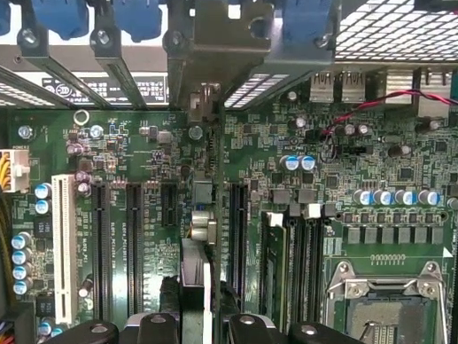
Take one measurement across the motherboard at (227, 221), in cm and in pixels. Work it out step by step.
Actual size ≈ 27.4 cm
Edges: (13, 203), (457, 241)
Apparent size = sqrt((457 - 13)^2 + (241 - 203)^2) = 446 px
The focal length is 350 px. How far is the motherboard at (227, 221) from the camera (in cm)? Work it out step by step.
Depth = focal length * actual size / apparent size = 350 * 27.4 / 446 = 21.5 cm
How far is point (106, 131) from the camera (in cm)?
20.5
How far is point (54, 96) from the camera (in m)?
0.167
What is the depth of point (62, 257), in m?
0.201
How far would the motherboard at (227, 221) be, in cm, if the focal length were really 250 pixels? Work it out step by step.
Depth = focal length * actual size / apparent size = 250 * 27.4 / 446 = 15.4 cm
